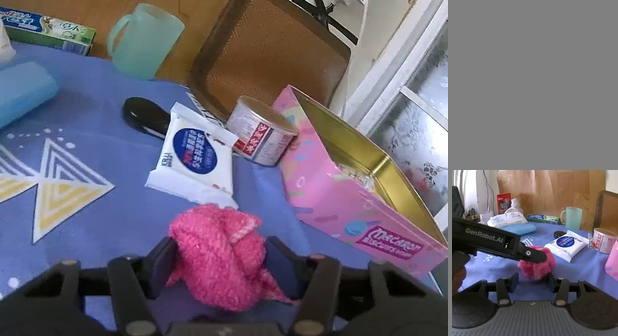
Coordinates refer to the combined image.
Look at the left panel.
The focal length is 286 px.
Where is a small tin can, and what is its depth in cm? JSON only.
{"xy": [261, 131], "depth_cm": 32.1}
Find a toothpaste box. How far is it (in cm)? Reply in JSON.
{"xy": [46, 29], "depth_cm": 30.8}
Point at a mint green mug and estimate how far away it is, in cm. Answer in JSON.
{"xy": [144, 41], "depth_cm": 35.3}
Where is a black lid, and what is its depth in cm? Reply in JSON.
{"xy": [143, 114], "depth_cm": 26.6}
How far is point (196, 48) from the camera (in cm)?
48.3
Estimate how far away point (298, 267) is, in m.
0.110
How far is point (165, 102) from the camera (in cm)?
35.8
